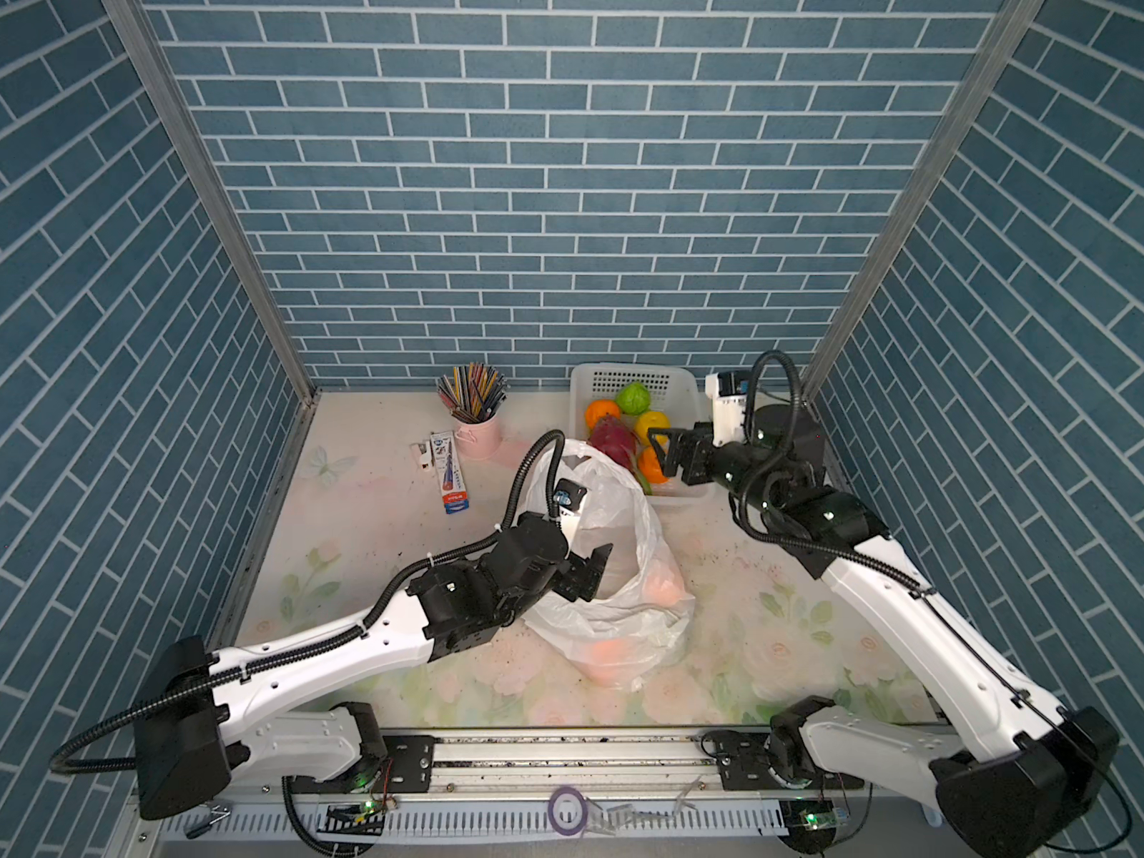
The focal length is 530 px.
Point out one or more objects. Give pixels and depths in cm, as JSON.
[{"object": "purple tape roll", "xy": [562, 791], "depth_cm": 73.6}, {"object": "pink pencil cup", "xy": [480, 440], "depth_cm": 105.0}, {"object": "small white eraser box", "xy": [422, 457], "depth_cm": 108.4}, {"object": "aluminium base rail", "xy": [630, 797], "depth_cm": 72.6}, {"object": "toothpaste box", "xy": [448, 466], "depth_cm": 107.9}, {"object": "colored pencils bundle", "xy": [472, 392], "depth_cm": 105.5}]
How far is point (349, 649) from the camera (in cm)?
46.5
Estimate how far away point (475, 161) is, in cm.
87.0
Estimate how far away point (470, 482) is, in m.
1.065
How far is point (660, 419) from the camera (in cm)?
108.0
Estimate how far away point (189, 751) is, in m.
0.381
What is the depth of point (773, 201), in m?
0.929
